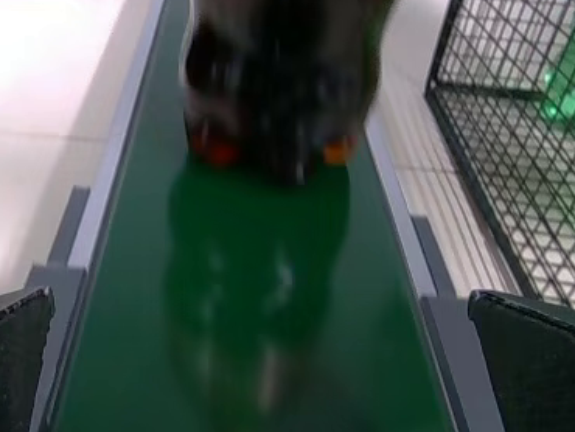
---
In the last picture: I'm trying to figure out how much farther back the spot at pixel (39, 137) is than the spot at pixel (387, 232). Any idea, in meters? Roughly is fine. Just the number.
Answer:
0.13
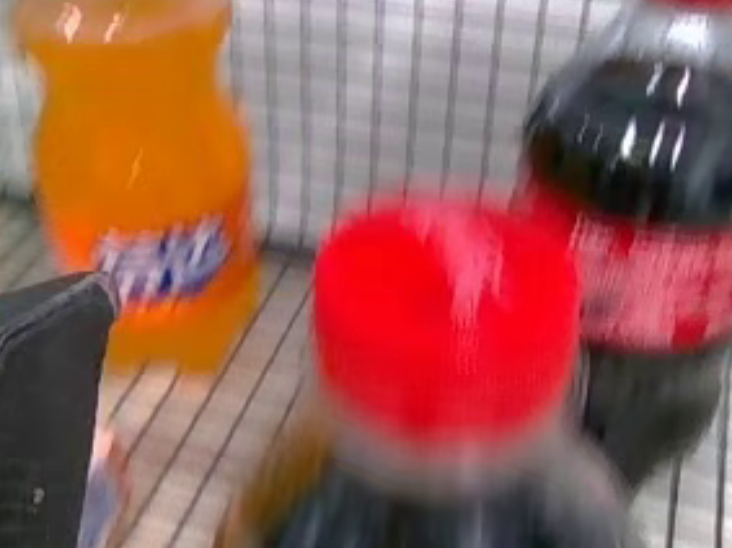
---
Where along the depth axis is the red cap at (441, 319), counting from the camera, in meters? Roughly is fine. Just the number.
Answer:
0.12
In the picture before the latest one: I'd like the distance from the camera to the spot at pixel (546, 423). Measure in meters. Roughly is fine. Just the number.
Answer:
0.08
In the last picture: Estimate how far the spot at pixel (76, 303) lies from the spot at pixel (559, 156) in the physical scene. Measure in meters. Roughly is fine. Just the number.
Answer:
0.17
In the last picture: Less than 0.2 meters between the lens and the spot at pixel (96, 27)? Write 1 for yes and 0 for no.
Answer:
0
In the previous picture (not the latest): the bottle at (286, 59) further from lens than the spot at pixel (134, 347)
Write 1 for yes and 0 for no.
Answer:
1
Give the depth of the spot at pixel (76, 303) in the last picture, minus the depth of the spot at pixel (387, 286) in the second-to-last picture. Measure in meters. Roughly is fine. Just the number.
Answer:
-0.07
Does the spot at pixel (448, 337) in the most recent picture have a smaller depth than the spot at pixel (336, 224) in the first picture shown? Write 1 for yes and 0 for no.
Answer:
1
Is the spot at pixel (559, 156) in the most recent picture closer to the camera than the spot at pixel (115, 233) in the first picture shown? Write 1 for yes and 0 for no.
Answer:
0
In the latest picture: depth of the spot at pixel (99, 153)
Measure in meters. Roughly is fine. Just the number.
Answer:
0.29
